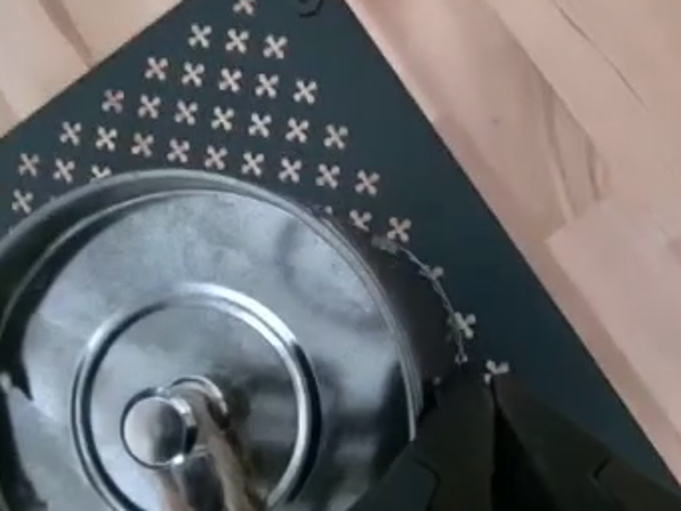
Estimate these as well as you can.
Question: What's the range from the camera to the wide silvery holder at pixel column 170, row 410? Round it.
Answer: Approximately 12 centimetres

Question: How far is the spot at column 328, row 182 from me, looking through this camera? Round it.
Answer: Approximately 18 centimetres

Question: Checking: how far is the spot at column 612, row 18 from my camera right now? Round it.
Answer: Approximately 30 centimetres

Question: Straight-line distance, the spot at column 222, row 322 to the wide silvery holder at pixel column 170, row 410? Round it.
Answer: Approximately 2 centimetres

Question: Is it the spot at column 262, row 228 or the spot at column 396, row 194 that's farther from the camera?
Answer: The spot at column 396, row 194

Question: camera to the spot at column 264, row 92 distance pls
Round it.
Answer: Approximately 19 centimetres

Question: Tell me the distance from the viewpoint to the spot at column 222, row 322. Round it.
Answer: Approximately 13 centimetres

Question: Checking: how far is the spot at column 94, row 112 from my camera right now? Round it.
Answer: Approximately 20 centimetres

